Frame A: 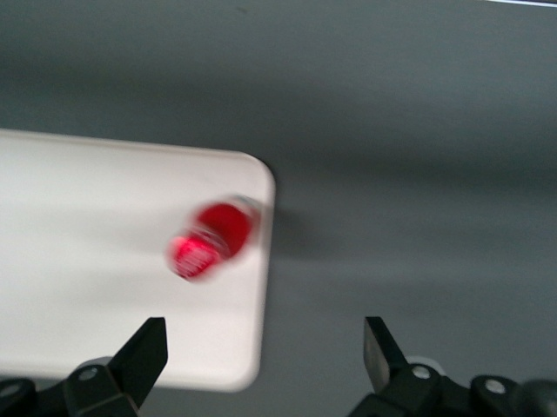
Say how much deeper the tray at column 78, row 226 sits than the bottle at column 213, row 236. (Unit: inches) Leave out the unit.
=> 4.8
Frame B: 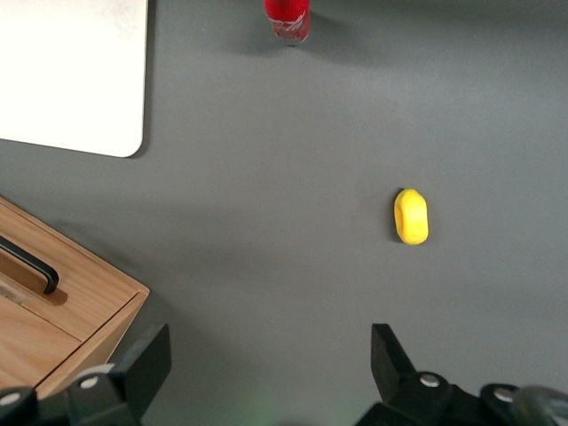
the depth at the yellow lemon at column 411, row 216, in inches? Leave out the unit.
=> 19.6
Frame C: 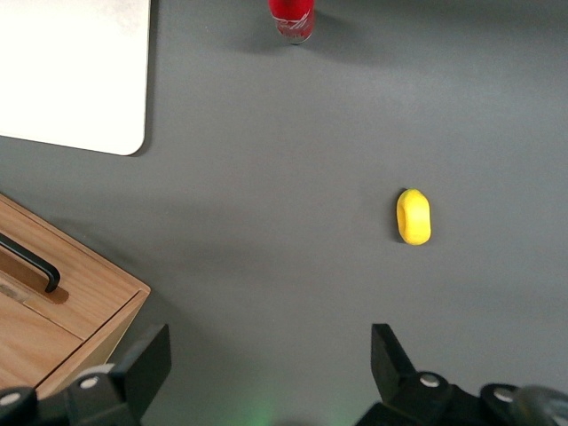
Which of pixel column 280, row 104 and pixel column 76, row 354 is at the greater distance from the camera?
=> pixel column 280, row 104
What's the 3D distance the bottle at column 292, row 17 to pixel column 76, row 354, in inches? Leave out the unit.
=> 18.6
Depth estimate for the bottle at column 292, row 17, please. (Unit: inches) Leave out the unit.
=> 14.9
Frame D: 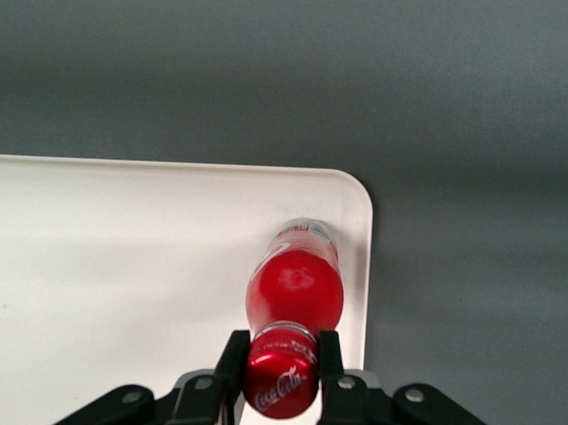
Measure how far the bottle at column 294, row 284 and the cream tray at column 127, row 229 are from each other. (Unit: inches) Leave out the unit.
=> 8.2
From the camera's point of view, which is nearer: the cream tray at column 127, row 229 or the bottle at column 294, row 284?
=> bottle
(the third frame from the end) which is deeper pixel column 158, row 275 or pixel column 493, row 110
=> pixel column 158, row 275
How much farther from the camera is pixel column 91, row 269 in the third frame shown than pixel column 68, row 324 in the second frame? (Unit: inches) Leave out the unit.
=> 4.0
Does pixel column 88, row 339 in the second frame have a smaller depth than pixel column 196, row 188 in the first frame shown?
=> nope
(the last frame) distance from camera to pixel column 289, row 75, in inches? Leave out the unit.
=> 12.5
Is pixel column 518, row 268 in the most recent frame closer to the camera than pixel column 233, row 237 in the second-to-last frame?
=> yep
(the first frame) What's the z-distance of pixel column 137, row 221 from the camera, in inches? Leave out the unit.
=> 14.4
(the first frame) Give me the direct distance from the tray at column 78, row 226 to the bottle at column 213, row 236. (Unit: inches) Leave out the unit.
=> 8.3
